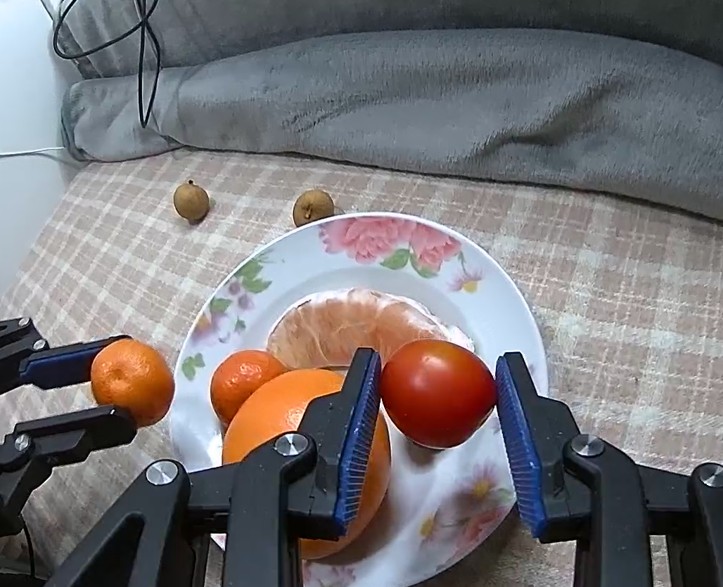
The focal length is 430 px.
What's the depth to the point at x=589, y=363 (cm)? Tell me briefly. 17.5 cm.
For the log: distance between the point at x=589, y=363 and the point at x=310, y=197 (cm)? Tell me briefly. Straight line: 18.1 cm.
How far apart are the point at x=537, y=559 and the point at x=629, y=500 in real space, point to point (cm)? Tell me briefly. 11.3 cm
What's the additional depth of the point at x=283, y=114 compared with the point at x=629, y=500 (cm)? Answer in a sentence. The gap is 22.9 cm.
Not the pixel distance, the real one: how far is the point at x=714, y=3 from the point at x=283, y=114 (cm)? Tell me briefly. Just about 28.2 cm.
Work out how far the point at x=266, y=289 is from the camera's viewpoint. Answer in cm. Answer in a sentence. The depth is 22.9 cm.
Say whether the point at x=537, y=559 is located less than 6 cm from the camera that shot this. No
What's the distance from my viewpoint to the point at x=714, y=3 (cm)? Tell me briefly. Looks like 12.3 cm.
